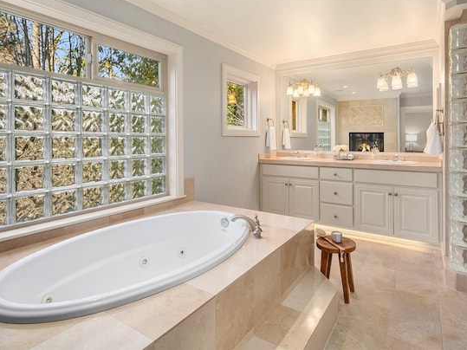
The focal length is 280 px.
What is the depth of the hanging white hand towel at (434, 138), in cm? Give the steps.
Edge pixels: (433, 122), (433, 154)
Actual size ≈ 29.9 cm
Size in the image = 154 - 122 = 32 px
Distance = focal length * actual size / size in the image = 280 * 29.9 / 32 = 261.6 cm
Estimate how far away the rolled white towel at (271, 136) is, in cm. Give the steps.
Edge pixels: (271, 126), (271, 150)
Actual size ≈ 34.5 cm
Size in the image = 150 - 126 = 24 px
Distance = focal length * actual size / size in the image = 280 * 34.5 / 24 = 402.5 cm
